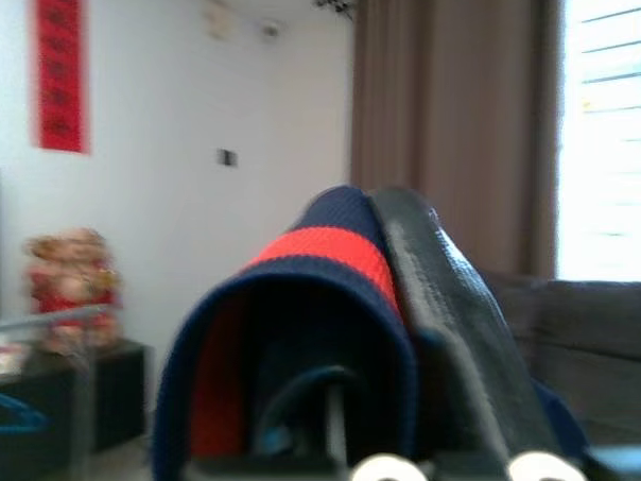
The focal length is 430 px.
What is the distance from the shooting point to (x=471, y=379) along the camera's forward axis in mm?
81

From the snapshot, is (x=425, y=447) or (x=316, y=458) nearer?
(x=316, y=458)

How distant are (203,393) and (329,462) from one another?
0.043 metres

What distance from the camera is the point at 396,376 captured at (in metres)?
0.088

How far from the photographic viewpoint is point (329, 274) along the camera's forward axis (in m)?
0.089

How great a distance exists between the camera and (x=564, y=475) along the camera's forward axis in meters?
0.059

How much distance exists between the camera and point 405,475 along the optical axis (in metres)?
0.062

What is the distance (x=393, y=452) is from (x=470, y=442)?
0.020 m

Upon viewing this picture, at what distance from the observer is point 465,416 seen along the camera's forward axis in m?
0.077

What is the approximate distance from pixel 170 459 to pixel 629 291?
109.8 centimetres

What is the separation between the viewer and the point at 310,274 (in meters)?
0.088

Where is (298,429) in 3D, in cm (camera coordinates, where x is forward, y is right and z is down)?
(8.5, -0.4, 3.7)

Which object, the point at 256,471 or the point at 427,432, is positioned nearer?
the point at 256,471

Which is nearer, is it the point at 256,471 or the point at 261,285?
the point at 256,471

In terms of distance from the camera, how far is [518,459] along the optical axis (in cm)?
6.2

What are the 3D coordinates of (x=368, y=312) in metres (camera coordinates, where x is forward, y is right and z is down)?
(0.088, 0.010, 0.015)

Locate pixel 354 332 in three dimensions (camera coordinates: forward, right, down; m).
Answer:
(0.093, 0.008, 0.020)

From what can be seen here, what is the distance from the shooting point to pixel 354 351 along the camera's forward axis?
0.298 feet

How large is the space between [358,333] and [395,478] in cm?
3.5

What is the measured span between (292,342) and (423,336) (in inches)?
1.11

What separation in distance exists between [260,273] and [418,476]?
0.047 meters
